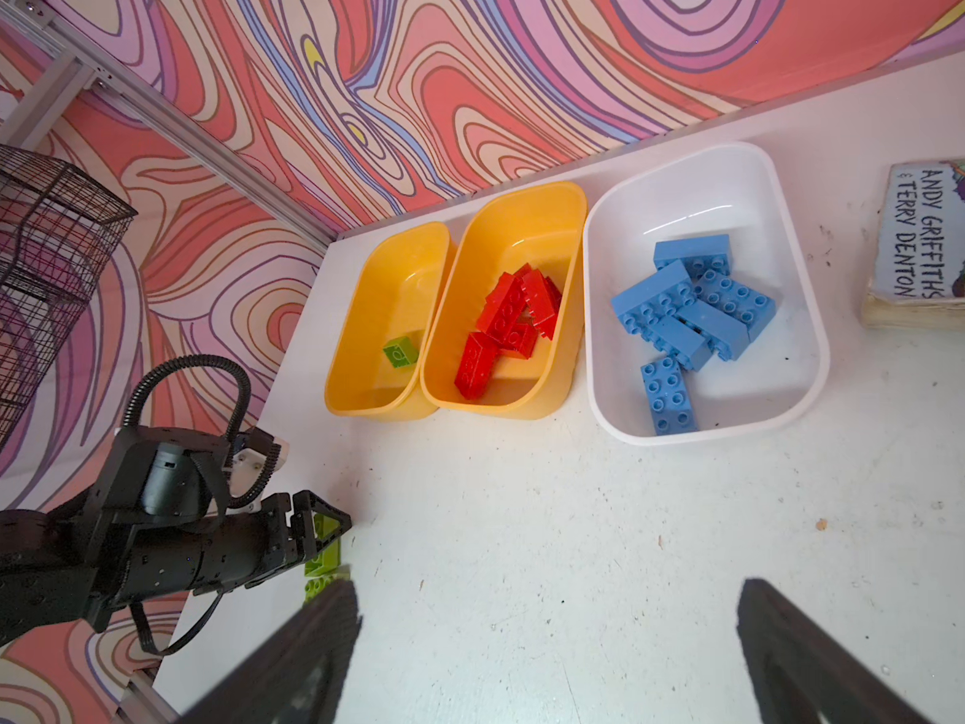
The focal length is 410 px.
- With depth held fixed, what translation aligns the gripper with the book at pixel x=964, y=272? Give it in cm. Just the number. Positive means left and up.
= (-28.1, +1.8)
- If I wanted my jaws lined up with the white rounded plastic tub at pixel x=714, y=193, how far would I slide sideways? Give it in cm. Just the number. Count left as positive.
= -17.0
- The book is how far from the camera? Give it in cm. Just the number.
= 27.0
